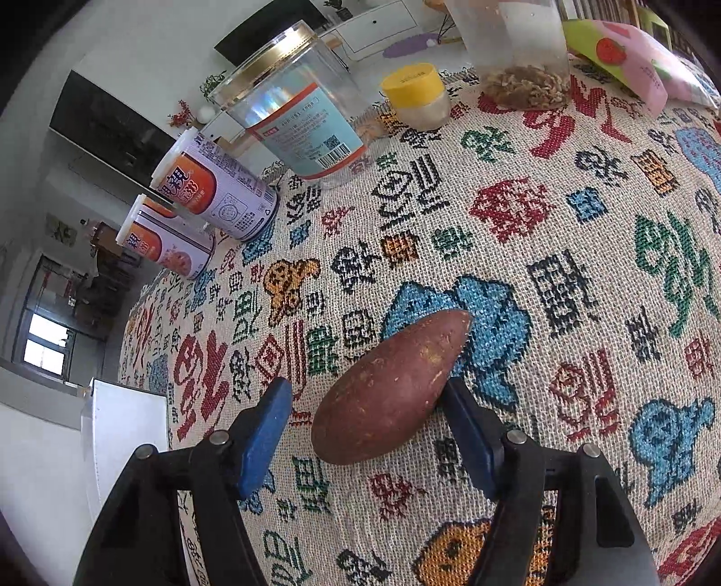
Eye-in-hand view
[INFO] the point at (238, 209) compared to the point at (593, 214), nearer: the point at (593, 214)
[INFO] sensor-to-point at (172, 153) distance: 6 in
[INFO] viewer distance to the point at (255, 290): 9 in
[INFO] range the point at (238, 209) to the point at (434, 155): 6 in
